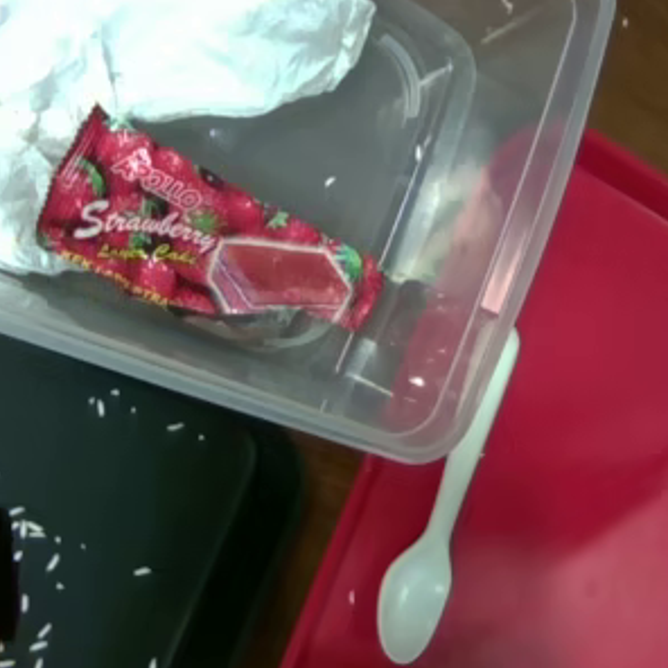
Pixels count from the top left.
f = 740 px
In image terms, the vertical direction the red wrapper must move to reach the crumpled napkin @ (x=102, y=12) is up.
In the photo, the crumpled napkin @ (x=102, y=12) appears, relative to the red wrapper, more to the left.
